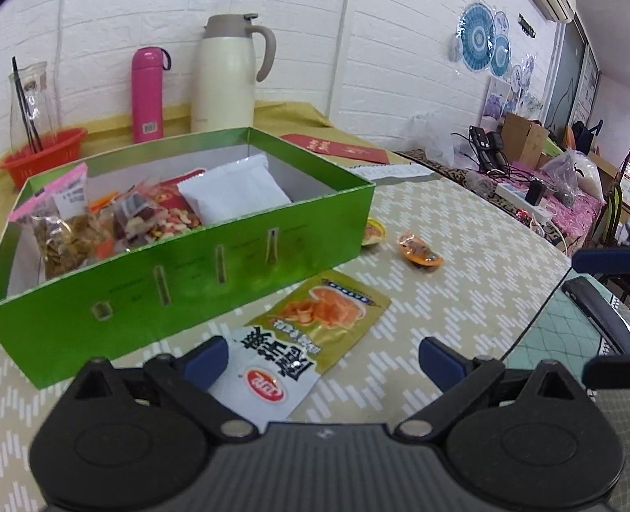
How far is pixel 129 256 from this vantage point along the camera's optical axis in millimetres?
129

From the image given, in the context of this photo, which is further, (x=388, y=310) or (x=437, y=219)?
(x=437, y=219)

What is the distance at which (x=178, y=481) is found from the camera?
38mm

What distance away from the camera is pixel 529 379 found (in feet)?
0.223

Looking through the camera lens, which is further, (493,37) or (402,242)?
(493,37)

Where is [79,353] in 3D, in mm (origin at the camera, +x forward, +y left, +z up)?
(130, 137, -55)

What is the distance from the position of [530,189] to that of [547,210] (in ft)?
0.511

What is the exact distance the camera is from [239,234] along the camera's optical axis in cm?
16.9

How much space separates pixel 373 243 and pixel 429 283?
0.198 ft

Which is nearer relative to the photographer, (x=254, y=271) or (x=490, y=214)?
(x=254, y=271)

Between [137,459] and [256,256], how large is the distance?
0.495ft

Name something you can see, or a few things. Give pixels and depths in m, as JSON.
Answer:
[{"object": "bright green cardboard box", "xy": [220, 263], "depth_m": 0.171}, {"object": "counter", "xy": [462, 255], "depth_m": 0.296}]

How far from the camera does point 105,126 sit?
469 millimetres

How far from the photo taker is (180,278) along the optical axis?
0.516 ft

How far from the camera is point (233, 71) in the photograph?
474 millimetres

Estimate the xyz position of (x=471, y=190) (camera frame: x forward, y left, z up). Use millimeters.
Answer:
(740, -424, 183)

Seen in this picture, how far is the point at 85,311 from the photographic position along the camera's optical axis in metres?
0.123

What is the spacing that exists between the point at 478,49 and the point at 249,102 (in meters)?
1.034
